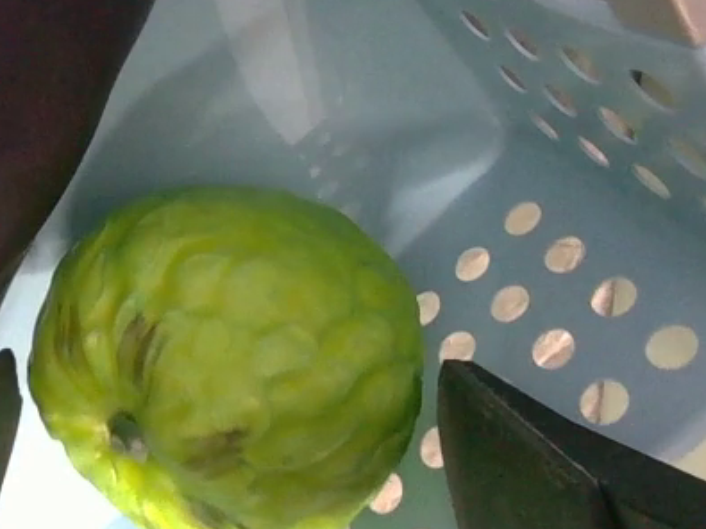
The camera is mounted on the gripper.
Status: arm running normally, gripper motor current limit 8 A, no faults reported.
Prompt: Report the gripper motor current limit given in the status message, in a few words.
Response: 8 A

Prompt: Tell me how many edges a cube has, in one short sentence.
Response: A cube has 12 edges.

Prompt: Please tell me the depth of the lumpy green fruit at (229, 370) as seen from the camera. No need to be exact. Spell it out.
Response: eleven centimetres

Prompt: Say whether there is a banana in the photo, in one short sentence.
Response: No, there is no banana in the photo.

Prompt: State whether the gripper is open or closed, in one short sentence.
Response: The gripper is open.

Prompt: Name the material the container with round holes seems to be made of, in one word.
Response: Plastic

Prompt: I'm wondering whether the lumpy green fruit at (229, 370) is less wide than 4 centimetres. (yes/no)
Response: no

